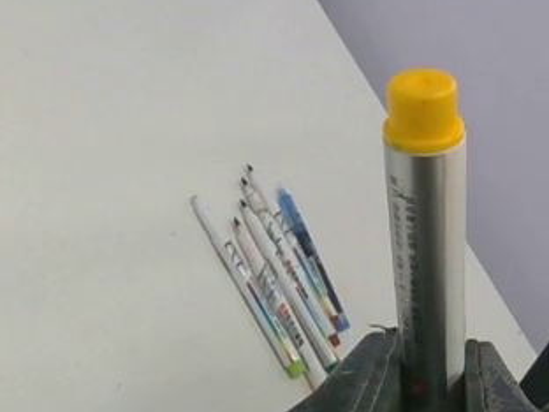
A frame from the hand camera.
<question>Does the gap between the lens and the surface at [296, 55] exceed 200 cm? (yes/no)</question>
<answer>No</answer>
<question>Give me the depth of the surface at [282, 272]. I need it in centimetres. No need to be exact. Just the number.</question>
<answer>51</answer>
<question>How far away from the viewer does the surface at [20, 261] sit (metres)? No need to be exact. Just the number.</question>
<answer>0.39</answer>
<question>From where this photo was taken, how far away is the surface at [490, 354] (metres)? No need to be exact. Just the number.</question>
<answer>0.12</answer>
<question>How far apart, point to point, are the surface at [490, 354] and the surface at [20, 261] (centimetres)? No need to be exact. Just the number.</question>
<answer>31</answer>
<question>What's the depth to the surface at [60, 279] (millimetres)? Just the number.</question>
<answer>400</answer>
